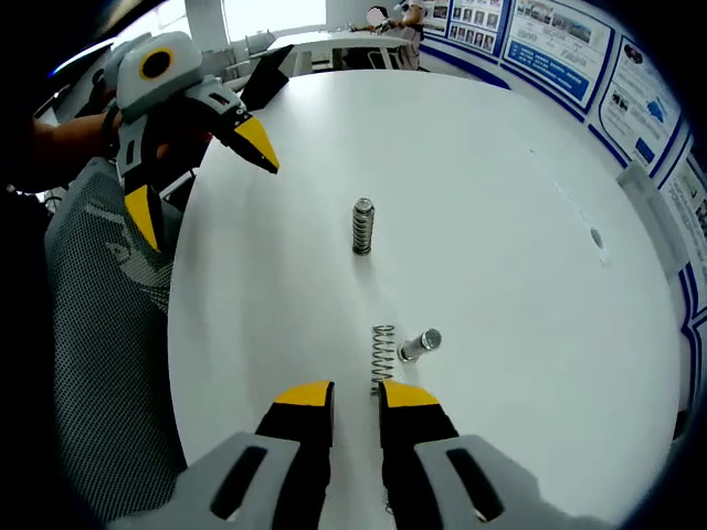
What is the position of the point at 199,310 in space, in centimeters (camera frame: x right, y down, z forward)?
(-14.5, 3.4, 17.6)

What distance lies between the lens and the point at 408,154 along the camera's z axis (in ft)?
0.894

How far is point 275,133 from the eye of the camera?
0.999ft

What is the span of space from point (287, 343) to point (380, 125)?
1.080ft

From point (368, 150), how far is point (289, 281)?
0.651 ft

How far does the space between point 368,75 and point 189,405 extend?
29.17 inches

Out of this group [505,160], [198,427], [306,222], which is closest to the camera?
[198,427]

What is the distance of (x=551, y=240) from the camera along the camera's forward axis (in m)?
0.218

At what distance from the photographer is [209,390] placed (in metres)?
0.145

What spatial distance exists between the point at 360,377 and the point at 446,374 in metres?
0.066

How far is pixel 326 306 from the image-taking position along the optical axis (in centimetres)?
18.1

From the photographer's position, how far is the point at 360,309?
0.180m

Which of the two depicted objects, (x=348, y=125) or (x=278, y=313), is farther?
(x=348, y=125)

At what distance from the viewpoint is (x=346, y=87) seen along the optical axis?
401 millimetres

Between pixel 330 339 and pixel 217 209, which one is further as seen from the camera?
pixel 217 209

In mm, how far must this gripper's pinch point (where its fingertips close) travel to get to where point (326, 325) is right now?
60

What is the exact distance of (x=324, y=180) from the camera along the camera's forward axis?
24.6 centimetres

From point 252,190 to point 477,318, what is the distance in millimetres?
271

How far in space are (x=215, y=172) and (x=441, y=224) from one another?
30.3 centimetres

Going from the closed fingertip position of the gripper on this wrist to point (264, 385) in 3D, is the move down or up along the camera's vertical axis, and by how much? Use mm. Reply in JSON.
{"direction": "down", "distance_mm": 23}

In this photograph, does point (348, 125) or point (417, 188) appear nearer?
point (417, 188)

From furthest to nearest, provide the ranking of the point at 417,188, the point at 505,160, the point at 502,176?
the point at 505,160
the point at 502,176
the point at 417,188

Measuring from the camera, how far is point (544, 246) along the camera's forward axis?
0.212 metres

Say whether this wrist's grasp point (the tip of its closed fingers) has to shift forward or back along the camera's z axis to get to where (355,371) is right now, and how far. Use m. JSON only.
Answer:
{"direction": "forward", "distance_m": 0.033}

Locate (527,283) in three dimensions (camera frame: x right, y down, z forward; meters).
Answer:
(0.171, 0.010, 0.191)

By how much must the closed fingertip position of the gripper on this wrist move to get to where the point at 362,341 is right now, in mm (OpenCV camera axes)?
(0, -11, 43)

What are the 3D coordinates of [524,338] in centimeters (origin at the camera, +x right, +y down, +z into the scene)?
(15.0, 5.9, 16.6)
